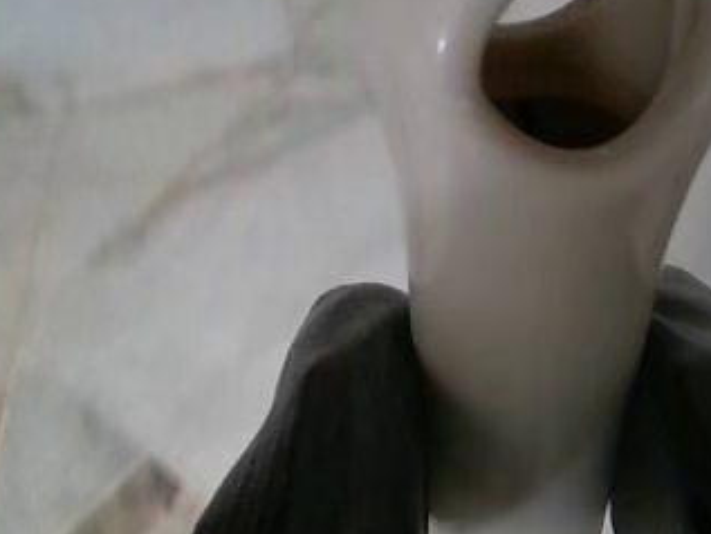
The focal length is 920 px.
the surface at <532, 279> distance to camera: 6.8 cm
measured depth of the surface at <573, 321>: 7.1 cm
depth of the cream broom handle located at <573, 70>: 7.1 cm
